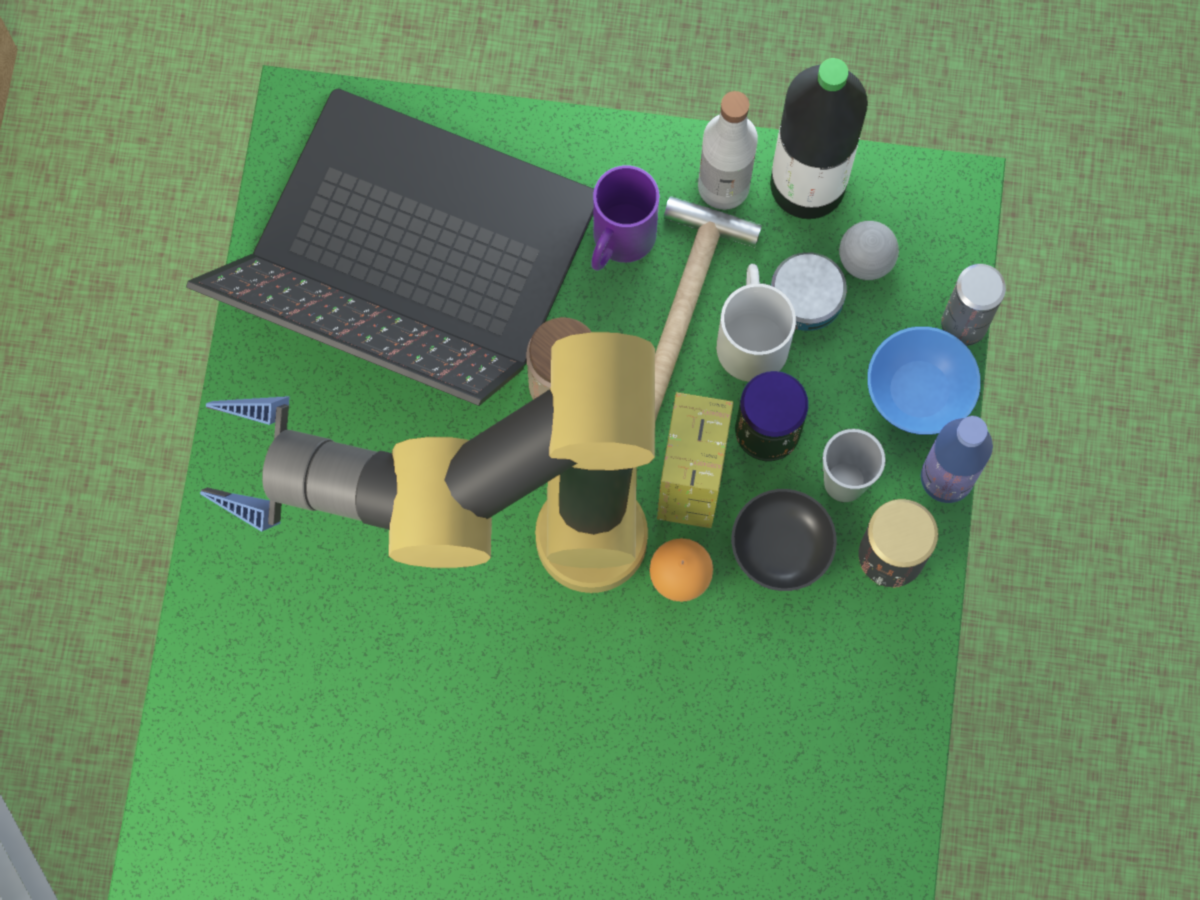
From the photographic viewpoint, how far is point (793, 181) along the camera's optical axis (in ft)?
8.960

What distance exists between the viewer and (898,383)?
276.5 centimetres

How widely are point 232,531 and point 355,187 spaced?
16.68 inches

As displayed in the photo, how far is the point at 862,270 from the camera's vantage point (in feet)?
9.041

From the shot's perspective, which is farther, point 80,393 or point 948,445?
point 80,393

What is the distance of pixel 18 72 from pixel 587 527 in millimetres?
1729

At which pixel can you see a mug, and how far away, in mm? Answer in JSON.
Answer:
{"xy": [755, 329], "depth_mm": 2782}

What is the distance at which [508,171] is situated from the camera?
9.265 feet

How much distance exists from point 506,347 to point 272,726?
0.497 meters

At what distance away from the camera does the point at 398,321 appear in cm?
273.8

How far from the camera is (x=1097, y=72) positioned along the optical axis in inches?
151.34

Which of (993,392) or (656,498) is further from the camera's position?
(993,392)

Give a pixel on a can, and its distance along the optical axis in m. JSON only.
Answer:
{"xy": [771, 415], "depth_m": 2.644}

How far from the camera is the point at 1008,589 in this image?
11.879 feet

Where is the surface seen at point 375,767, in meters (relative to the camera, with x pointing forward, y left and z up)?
(2.651, 0.243, -0.343)

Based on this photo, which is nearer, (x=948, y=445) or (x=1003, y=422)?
(x=948, y=445)

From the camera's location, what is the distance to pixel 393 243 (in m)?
2.800

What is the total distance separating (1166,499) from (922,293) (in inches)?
39.98

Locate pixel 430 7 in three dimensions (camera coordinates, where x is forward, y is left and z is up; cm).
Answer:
(387.0, 26.8, 69.9)
